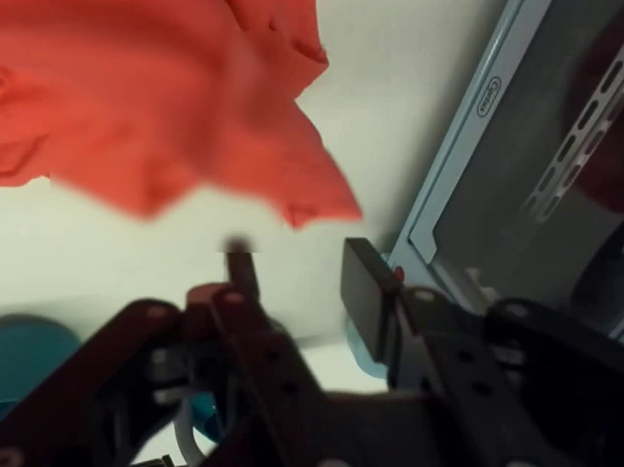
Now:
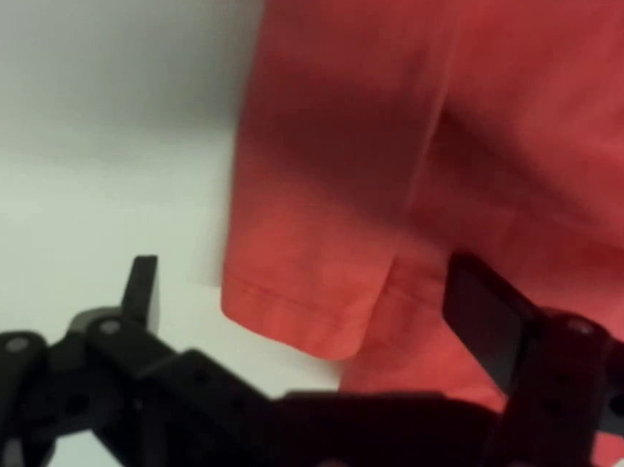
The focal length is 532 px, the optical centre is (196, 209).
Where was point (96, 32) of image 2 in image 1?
out of view
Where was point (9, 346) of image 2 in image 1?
on the gripper
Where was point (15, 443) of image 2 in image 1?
on the gripper
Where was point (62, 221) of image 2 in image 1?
out of view
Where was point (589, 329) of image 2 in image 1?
on the gripper
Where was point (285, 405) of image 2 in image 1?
on the gripper
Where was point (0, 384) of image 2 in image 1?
on the gripper
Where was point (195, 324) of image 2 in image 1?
out of view
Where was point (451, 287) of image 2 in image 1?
on the gripper
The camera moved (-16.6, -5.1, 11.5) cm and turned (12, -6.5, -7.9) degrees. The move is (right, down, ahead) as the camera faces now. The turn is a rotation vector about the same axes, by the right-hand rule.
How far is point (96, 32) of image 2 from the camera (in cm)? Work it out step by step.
In image 1: out of view, so can't triangulate
Estimated depth ≈ 16.7 cm
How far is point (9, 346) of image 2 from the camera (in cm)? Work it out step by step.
In image 1: it moves with the camera, so can't triangulate
Estimated depth ≈ 10.6 cm
